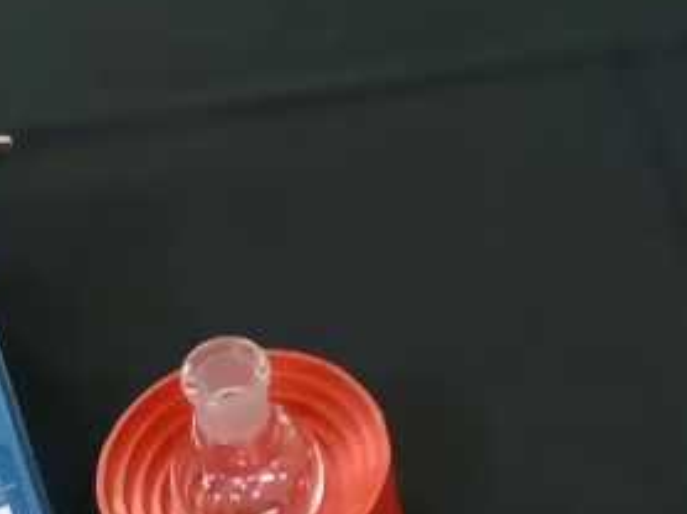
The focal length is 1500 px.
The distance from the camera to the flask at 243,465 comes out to 0.458 m.
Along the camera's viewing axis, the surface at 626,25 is 0.695 m out.
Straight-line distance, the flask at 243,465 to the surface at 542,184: 0.223 m.
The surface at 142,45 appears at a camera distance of 0.730 m.
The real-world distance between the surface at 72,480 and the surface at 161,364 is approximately 0.060 m.
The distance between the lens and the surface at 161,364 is 0.578 m.
